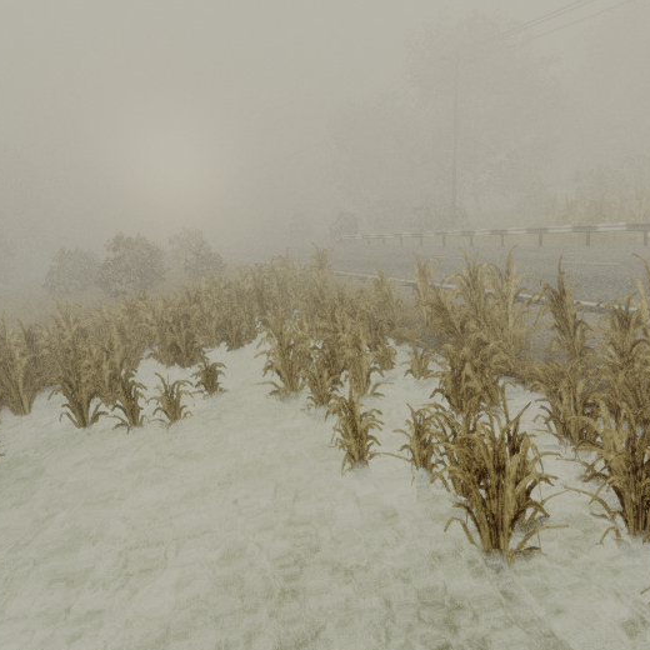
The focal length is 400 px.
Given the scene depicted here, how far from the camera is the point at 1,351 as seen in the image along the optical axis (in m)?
9.49

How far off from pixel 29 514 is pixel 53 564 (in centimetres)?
135

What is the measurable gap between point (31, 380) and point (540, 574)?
11600mm

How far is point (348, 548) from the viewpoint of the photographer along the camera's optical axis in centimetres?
490

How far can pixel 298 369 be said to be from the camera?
7.87m

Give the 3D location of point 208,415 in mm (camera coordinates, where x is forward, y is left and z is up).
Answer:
(8531, 2529, -1928)

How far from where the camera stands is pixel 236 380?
32.9 feet

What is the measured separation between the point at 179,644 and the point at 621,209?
20809 millimetres

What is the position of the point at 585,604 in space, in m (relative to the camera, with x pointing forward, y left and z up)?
(3.97, -2.40, -2.58)

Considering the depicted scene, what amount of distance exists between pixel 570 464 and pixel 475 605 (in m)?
2.35

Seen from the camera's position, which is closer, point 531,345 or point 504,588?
point 504,588

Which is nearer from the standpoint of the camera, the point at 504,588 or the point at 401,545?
the point at 504,588

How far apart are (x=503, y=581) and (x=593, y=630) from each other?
0.73 meters

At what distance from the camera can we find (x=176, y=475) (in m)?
6.72

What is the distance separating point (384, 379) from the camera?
8377 millimetres

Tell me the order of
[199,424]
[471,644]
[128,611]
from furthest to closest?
[199,424] > [128,611] > [471,644]

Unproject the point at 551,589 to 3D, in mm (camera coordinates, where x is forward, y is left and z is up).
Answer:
(4142, -2194, -2566)

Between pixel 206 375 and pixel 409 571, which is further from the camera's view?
pixel 206 375

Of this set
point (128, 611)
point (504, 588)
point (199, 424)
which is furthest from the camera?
point (199, 424)

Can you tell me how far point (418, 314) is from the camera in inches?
429

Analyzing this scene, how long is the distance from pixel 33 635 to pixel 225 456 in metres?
3.29
